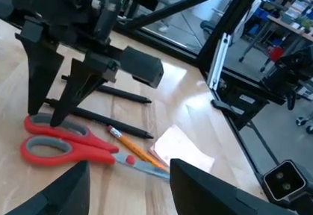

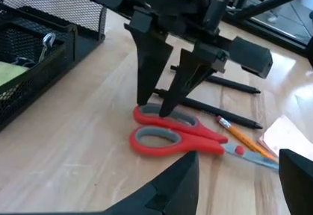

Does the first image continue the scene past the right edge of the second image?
Yes.
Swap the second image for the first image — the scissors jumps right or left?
Left.
